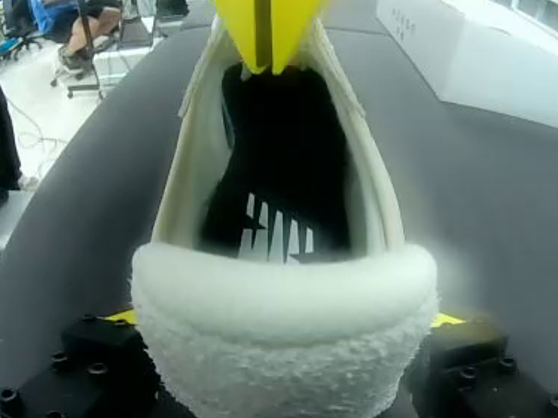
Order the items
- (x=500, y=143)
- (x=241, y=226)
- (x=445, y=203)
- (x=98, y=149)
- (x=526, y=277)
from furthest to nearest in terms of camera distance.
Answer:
(x=500, y=143), (x=98, y=149), (x=445, y=203), (x=526, y=277), (x=241, y=226)

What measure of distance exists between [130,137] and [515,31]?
412mm

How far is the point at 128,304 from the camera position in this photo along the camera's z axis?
0.147m

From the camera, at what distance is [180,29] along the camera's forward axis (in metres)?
0.446

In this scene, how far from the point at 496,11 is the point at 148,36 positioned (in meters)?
1.782

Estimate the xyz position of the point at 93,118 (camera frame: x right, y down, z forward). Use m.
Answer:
(-0.185, -0.086, 0.263)

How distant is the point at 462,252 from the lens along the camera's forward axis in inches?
6.74

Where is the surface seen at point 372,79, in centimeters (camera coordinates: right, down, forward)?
(10.5, -14.4, 32.0)

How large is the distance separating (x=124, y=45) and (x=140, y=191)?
185.9 cm

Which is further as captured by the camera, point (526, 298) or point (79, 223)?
point (79, 223)

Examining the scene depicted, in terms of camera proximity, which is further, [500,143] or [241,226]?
[500,143]

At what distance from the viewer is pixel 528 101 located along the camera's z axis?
0.273 m

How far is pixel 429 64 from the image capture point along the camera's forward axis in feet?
1.034

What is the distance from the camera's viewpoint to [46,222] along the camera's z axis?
0.178 meters

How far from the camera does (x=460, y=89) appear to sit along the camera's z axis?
28.3 cm

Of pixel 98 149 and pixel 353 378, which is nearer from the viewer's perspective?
pixel 353 378

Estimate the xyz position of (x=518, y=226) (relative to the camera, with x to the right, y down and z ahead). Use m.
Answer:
(0.177, 0.017, 0.184)

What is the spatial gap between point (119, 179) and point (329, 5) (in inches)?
24.14

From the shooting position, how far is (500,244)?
6.86 inches

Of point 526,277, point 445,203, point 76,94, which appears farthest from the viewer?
point 76,94

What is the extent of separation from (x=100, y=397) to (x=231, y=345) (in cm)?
3.8

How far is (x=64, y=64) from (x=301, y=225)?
269.6 centimetres

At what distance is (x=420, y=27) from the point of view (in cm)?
33.1
